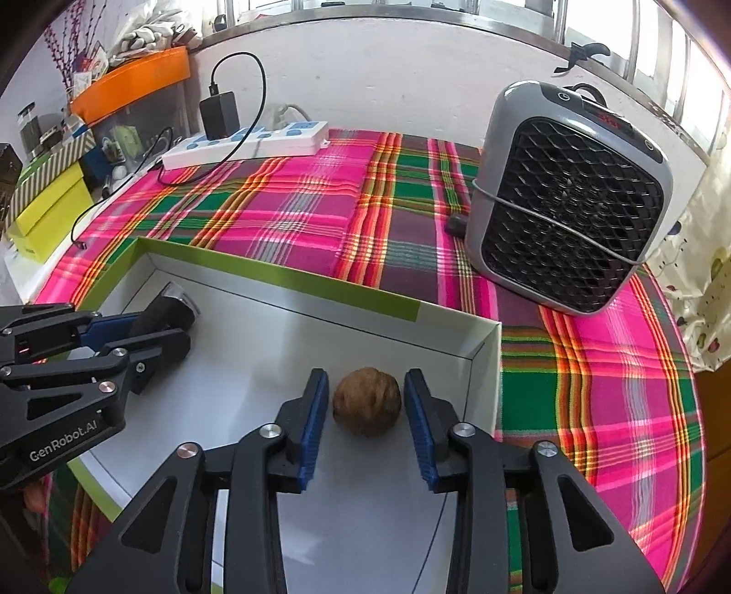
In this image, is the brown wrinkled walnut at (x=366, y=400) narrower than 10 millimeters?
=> No
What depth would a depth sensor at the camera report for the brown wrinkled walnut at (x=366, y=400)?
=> 102 millimeters
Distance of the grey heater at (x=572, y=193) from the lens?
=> 103 millimeters
